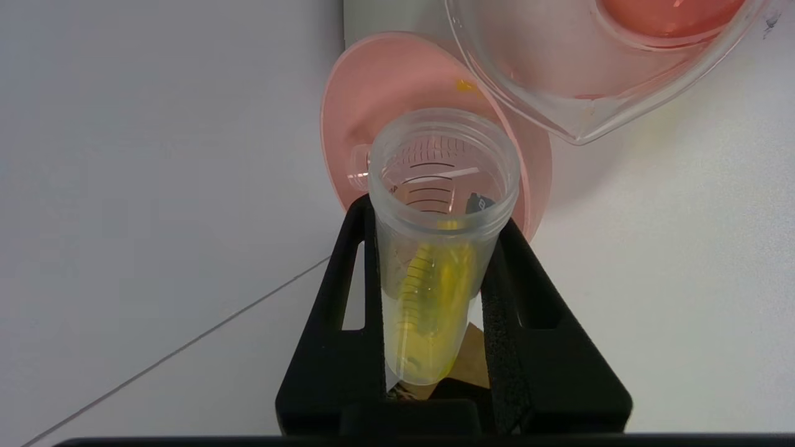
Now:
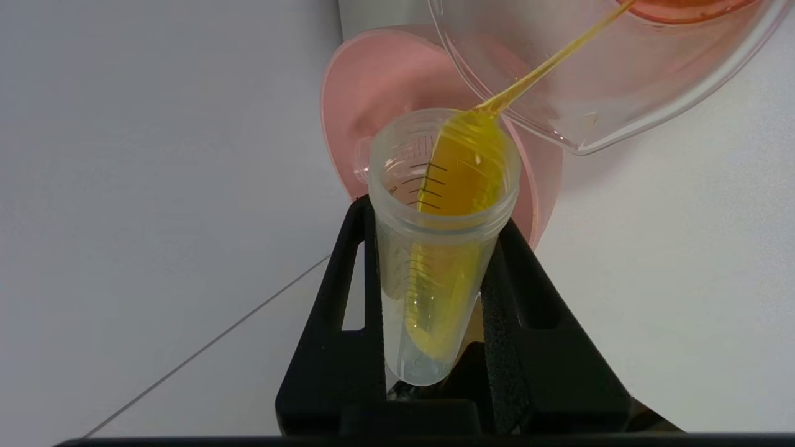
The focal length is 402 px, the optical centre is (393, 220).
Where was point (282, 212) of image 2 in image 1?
[270, 216]
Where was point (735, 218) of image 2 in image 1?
[712, 234]
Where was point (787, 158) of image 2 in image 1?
[758, 176]
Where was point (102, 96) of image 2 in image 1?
[105, 79]
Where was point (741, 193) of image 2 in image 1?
[718, 210]
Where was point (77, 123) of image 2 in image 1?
[76, 102]
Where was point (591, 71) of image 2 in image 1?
[581, 90]
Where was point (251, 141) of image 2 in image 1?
[247, 142]
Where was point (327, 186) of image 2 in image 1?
[317, 195]
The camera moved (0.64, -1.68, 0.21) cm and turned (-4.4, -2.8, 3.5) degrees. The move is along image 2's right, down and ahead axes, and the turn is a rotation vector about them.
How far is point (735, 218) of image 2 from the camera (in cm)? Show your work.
Same point in image 1: (712, 234)
Lens distortion: small
Corrected for the turn = (712, 234) rotated by (4.4, 2.8, -3.5) degrees = (745, 182)
Shift in y = 182 - 218 = -36 px
Pixels from centre = 182 - 220 = -38 px
Depth = (focal length · move down - pixels from centre · move ahead) / shift = (402 · (-1.68) - (-38) · 0.21) / (-36) = (-675.36 - (-7.98)) / (-36) = -667.38 / (-36) = 18.5 cm
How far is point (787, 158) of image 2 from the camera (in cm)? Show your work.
Same point in image 1: (758, 176)
Lens distortion: small
Corrected for the turn = (758, 176) rotated by (4.4, 2.8, -3.5) degrees = (796, 117)
Shift in y = 117 - 158 = -41 px
Pixels from centre = 117 - 220 = -103 px
Depth = (focal length · move down - pixels from centre · move ahead) / shift = (402 · (-1.68) - (-103) · 0.21) / (-41) = (-675.36 - (-21.63)) / (-41) = -653.73 / (-41) = 15.9 cm
